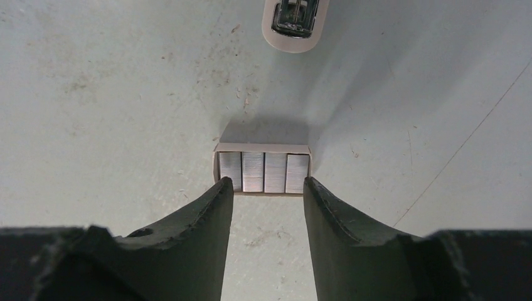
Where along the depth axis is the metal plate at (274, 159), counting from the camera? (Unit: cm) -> 15.6
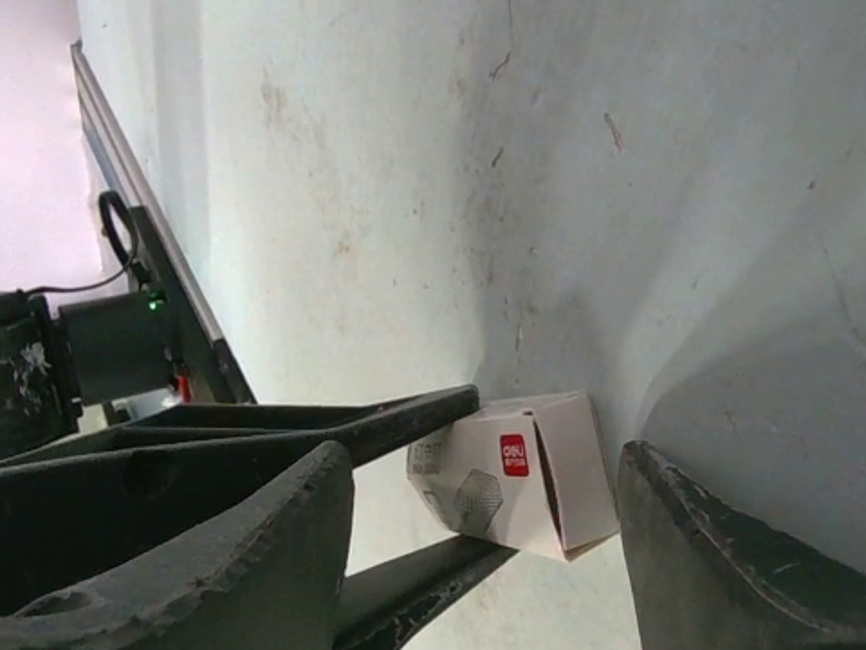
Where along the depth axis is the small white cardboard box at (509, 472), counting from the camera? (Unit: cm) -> 16.0
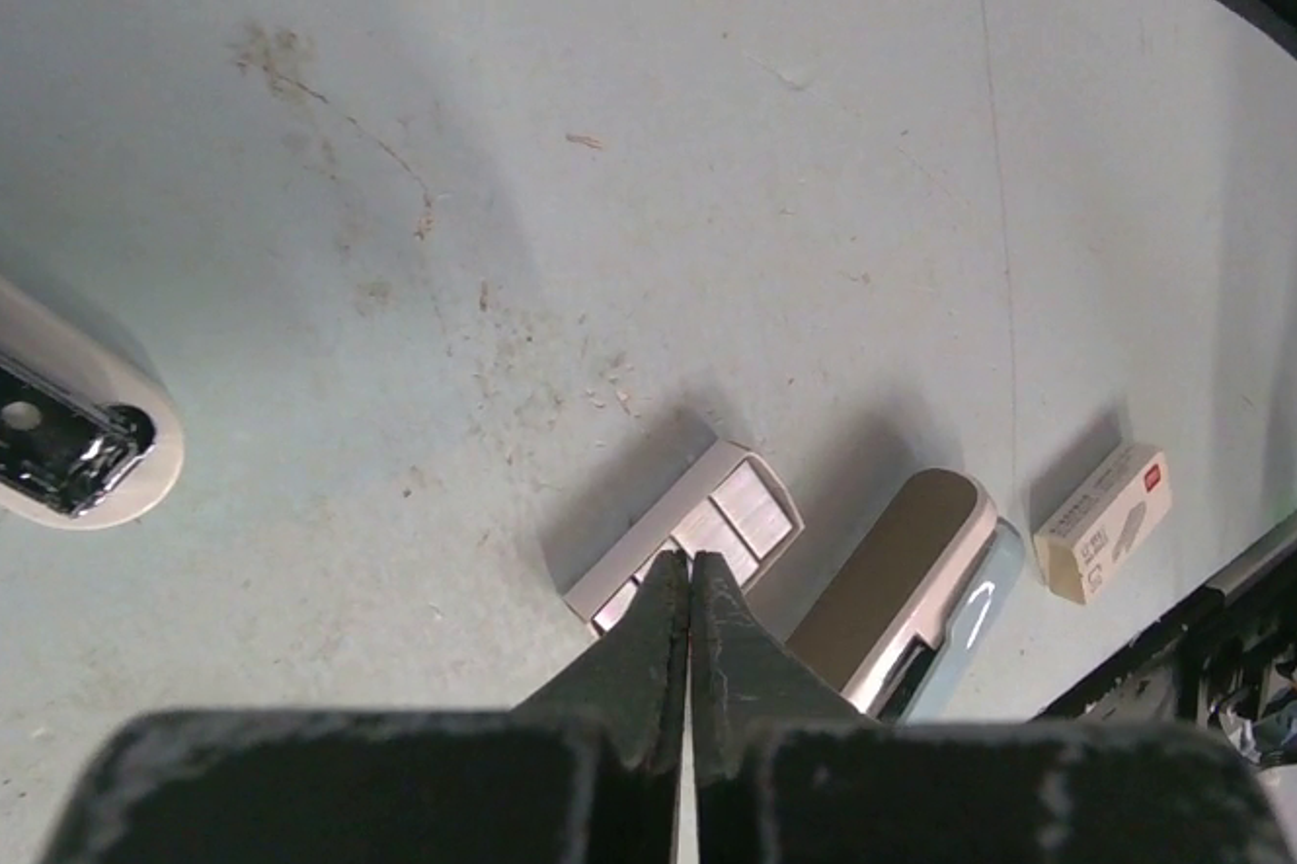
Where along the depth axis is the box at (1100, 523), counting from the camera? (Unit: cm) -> 28.2
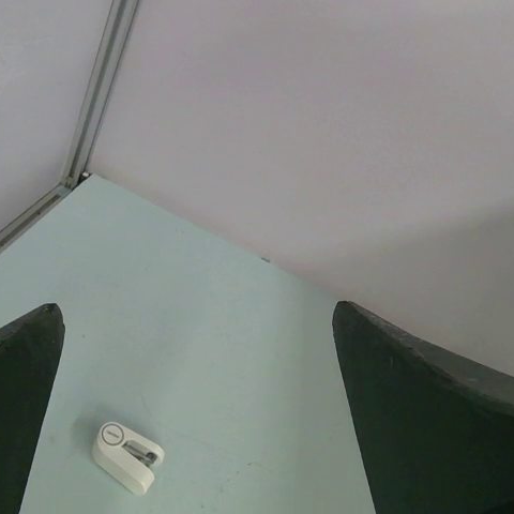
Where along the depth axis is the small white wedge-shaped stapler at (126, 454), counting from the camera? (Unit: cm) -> 41.4
